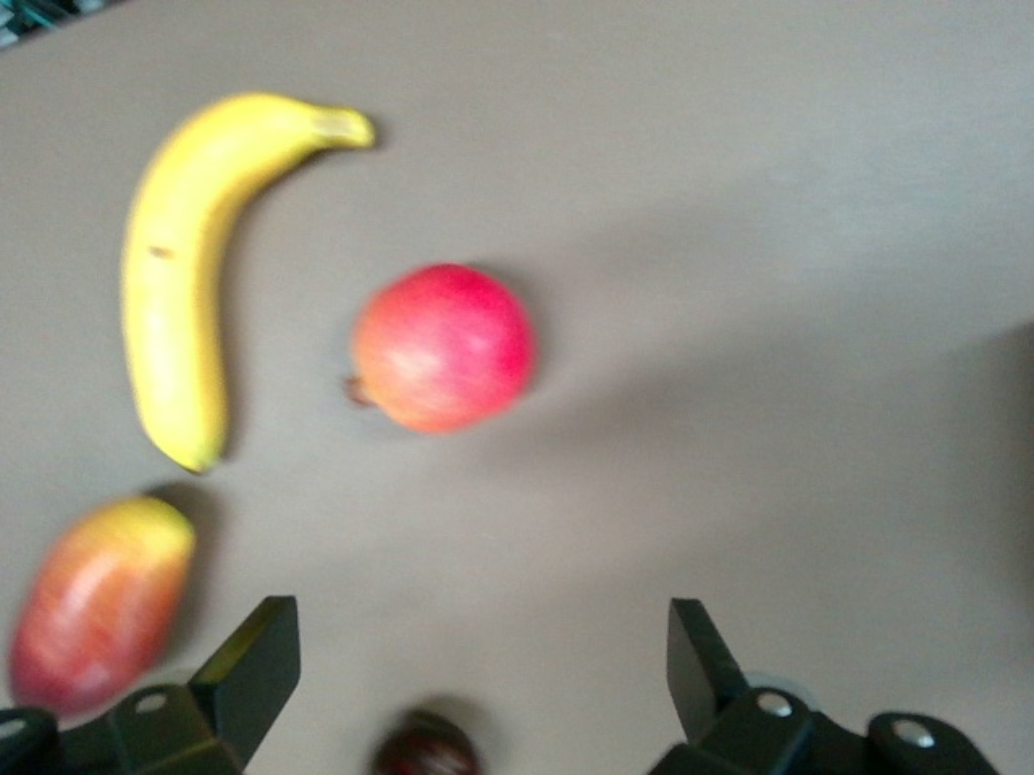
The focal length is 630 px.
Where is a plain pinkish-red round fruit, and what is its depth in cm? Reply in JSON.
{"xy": [441, 347], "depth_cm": 24.9}
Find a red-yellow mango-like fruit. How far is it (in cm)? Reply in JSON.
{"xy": [100, 601], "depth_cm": 28.5}
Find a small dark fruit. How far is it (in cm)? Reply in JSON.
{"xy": [425, 749], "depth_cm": 30.3}
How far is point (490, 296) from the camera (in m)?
0.261
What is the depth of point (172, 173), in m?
0.277
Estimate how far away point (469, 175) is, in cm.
31.0
